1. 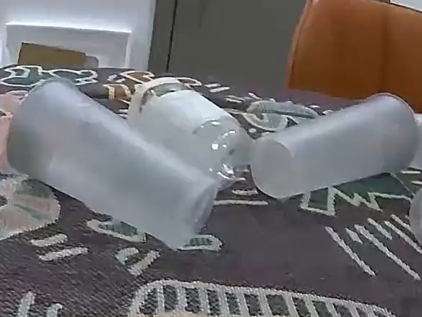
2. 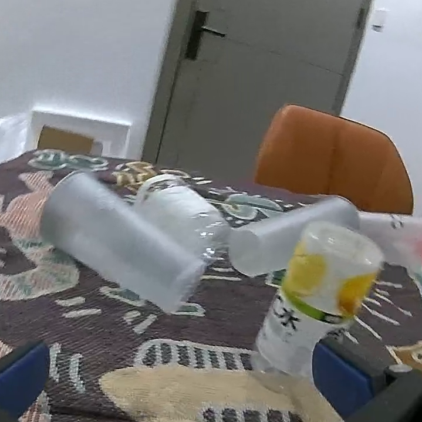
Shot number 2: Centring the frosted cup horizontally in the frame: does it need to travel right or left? right
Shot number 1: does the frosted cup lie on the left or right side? left
